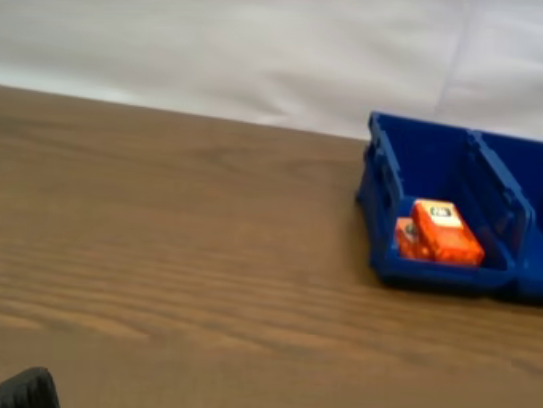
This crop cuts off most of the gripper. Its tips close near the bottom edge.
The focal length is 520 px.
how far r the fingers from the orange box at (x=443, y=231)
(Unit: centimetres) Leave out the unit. 31
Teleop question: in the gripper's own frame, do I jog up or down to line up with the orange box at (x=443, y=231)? down
